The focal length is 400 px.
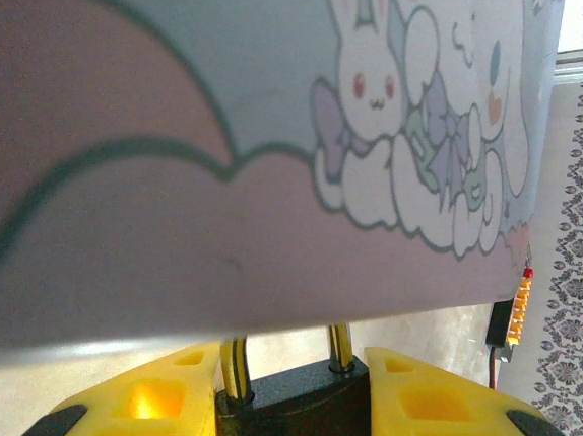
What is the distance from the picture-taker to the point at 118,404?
0.065 metres

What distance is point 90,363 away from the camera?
9.6 cm

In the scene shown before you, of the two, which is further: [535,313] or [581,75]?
[581,75]

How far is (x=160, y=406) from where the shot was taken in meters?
0.073

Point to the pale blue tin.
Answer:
[228,126]

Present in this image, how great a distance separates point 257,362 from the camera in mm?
145

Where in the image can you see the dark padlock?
(288, 410)

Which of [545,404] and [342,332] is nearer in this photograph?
[342,332]

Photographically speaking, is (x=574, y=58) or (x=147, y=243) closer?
(x=147, y=243)

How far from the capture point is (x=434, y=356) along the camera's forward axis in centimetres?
30.4

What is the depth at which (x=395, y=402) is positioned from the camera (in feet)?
0.217

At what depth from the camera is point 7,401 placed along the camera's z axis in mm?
83

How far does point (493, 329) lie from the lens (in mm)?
444

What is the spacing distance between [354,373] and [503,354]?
17.94 inches

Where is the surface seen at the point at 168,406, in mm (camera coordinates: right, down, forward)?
(-23, 35, 73)

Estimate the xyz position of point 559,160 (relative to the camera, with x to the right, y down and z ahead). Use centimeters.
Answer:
(42.6, -9.1, 62.9)

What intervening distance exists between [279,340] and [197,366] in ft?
0.254

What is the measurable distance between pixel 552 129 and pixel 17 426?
0.768 metres
